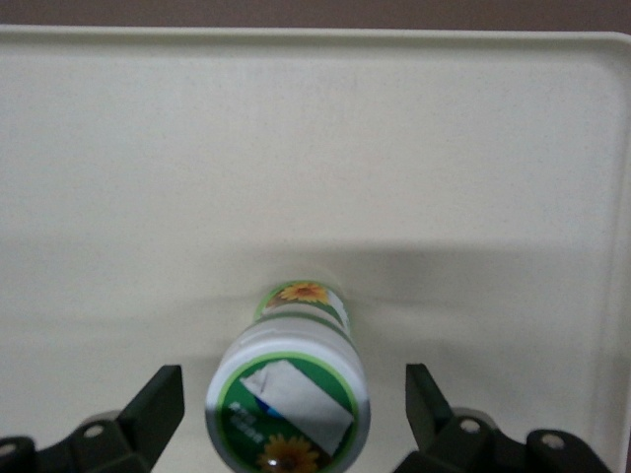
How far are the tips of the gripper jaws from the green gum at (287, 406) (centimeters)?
3.8

